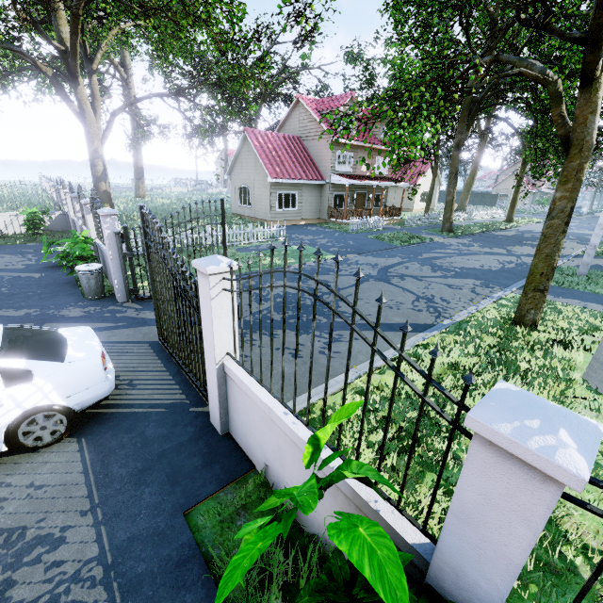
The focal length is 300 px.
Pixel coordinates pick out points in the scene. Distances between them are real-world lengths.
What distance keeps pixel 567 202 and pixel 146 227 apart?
9.10m

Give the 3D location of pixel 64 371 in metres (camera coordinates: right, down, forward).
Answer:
(-3.17, 0.94, 4.04)

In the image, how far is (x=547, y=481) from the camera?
1244mm

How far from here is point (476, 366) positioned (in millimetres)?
6023

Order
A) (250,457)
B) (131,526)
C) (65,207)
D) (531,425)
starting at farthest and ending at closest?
(65,207)
(250,457)
(131,526)
(531,425)

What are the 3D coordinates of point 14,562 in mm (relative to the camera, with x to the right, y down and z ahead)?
(-2749, 2505, 2889)

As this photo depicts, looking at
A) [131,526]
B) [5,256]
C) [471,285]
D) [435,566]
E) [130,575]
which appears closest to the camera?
[435,566]

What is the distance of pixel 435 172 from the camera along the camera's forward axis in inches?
1156

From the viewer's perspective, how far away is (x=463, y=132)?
71.4ft

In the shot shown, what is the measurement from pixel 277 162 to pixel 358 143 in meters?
6.97

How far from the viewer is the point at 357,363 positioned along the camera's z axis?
21.0ft

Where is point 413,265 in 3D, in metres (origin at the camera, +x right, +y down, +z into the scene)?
(5.29, -1.72, 14.29)

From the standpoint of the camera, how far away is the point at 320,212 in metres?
25.3

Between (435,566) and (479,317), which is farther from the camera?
(479,317)

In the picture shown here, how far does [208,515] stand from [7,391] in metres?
2.89

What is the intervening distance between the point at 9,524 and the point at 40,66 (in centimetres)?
1620

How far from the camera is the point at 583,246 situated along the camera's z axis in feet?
70.8

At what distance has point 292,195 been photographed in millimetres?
23094

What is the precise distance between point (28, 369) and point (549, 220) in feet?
34.0

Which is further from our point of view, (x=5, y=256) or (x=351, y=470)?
(x=5, y=256)

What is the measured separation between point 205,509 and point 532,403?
358 cm

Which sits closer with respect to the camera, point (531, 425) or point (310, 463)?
point (531, 425)

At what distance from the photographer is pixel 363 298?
993 cm
